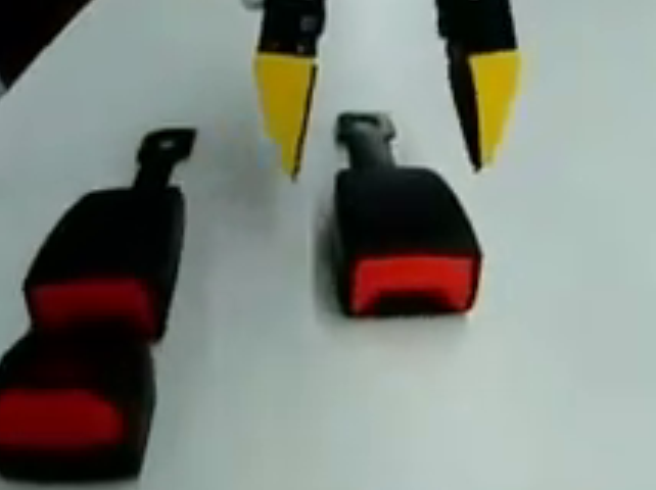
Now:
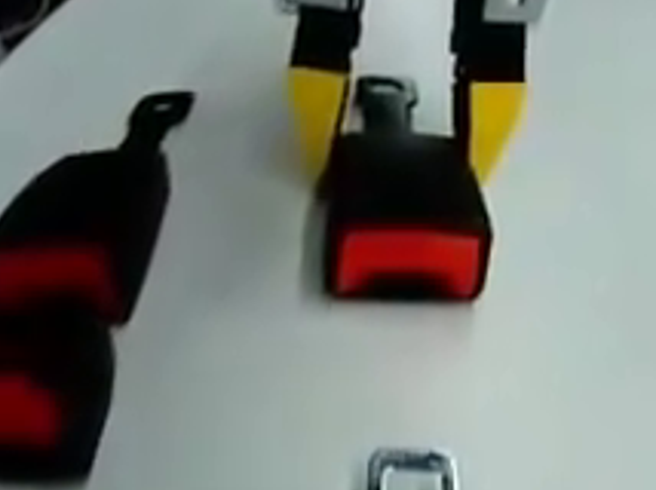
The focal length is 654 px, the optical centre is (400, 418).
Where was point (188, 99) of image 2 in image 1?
[190, 135]
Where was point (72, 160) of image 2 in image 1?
[92, 197]
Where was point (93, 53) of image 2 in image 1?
[91, 86]
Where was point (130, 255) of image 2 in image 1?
[162, 283]
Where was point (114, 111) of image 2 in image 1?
[123, 150]
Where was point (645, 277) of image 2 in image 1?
[612, 287]
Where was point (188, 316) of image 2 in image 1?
[214, 336]
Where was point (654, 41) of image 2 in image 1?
[616, 60]
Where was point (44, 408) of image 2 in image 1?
[104, 419]
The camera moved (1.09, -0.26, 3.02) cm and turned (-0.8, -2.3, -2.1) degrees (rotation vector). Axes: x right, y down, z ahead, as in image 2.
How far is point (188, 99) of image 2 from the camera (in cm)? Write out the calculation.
Same point in image 1: (190, 135)
Lens distortion: too large to triangulate
Estimated depth ≈ 27.2 cm
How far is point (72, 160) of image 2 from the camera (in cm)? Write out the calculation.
Same point in image 1: (92, 197)
Lens distortion: too large to triangulate
Estimated depth ≈ 20.2 cm
